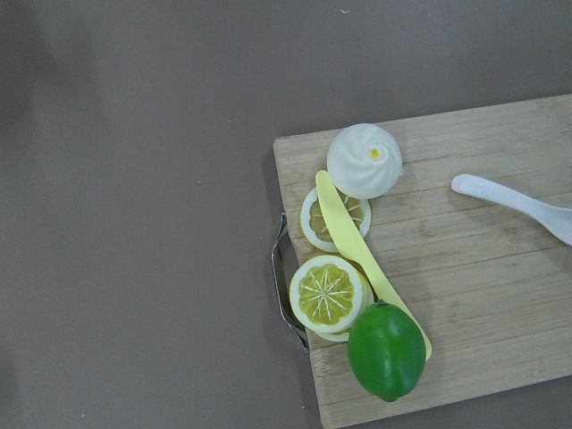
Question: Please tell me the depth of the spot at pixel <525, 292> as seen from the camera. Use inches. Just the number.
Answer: 13.7

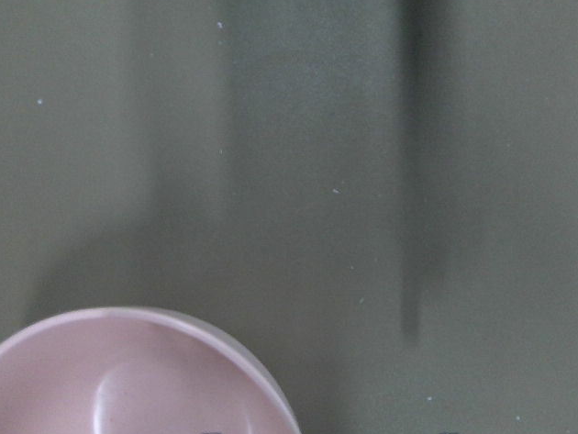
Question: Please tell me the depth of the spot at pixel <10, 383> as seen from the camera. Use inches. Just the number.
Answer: 6.2

